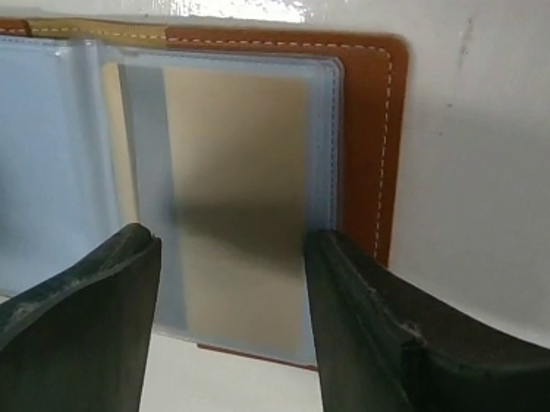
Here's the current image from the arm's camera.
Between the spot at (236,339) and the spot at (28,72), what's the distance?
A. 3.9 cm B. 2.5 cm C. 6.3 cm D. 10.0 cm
D
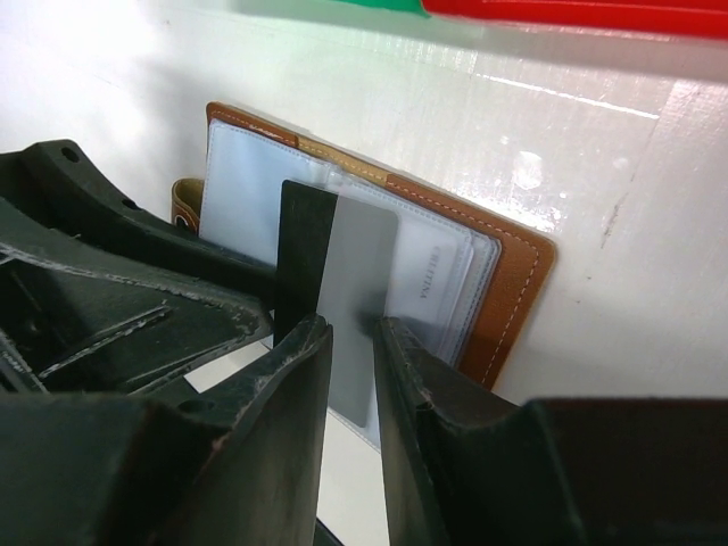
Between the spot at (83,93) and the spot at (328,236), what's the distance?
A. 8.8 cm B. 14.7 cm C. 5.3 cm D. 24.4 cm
D
